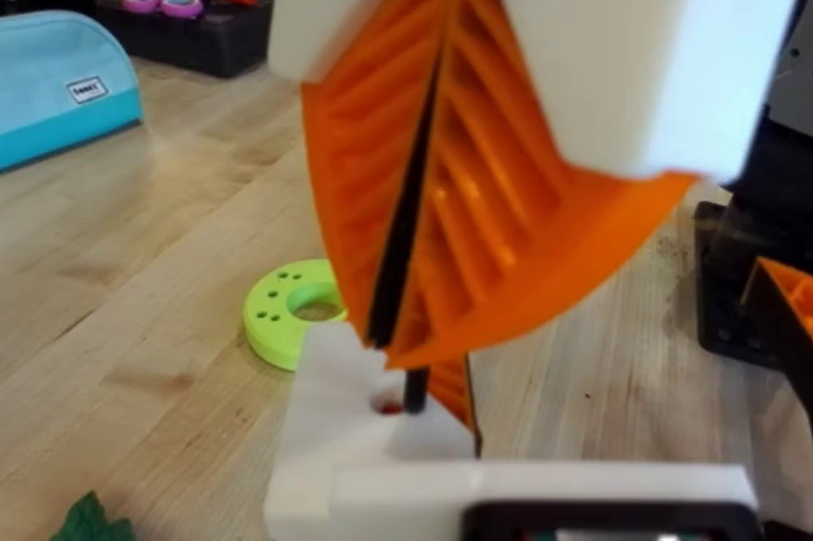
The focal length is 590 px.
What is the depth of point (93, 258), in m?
0.414
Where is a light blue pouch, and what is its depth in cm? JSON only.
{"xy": [28, 88], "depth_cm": 47.8}
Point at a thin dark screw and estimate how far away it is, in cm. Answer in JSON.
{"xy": [413, 391], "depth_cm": 10.4}
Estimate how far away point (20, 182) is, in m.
0.477
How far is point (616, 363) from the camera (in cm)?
39.6
